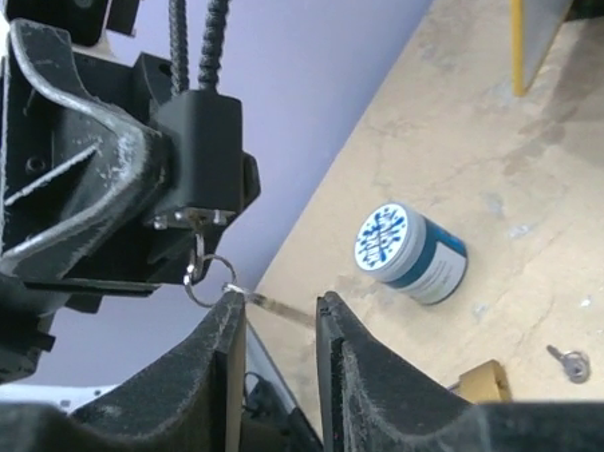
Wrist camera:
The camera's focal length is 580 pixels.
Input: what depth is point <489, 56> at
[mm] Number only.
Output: 578
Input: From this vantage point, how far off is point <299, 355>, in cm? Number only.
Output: 61.6
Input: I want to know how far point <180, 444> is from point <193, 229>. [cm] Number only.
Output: 12.2
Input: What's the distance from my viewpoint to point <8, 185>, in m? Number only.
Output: 0.196
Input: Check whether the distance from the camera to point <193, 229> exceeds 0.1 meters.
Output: Yes
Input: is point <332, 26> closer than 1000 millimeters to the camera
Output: Yes
